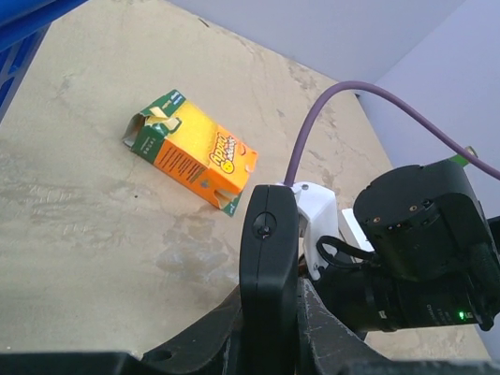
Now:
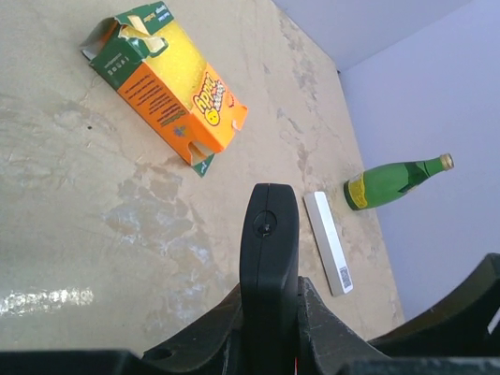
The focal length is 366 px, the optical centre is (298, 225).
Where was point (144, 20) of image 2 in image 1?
[162, 107]
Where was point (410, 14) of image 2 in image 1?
[410, 27]
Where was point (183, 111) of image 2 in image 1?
[203, 168]
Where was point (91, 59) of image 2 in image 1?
[131, 146]
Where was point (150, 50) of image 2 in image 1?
[169, 129]
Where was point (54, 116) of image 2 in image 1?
[110, 193]
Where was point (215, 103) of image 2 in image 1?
[228, 155]
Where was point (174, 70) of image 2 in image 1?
[191, 138]
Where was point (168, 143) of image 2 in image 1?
[198, 195]
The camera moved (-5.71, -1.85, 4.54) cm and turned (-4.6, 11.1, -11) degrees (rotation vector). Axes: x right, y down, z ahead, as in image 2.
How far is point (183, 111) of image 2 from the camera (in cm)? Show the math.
Match in image 1: (203, 168)
Lens distortion: small
With the camera's turn undone = (203, 168) rotated by (4.6, -11.1, 11) degrees = (137, 106)
Disparity in x = 137 - 183 = -46 px
Pixels from centre = 137 - 298 = -161 px
Depth = (focal length · move right - pixels from centre · move ahead) / disparity = (366 · (-5.71) - (-161) · 4.54) / (-46) = (-2089.86 - (-730.94)) / (-46) = -1358.92 / (-46) = 29.5 cm
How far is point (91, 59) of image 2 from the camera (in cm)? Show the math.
Match in image 1: (131, 146)
Lens distortion: small
With the camera's turn undone = (131, 146) rotated by (4.6, -11.1, 11) degrees = (55, 61)
Disparity in x = 55 - 91 = -36 px
Pixels from centre = 55 - 298 = -243 px
Depth = (focal length · move right - pixels from centre · move ahead) / disparity = (366 · (-5.71) - (-243) · 4.54) / (-36) = (-2089.86 - (-1103.22)) / (-36) = -986.64 / (-36) = 27.4 cm
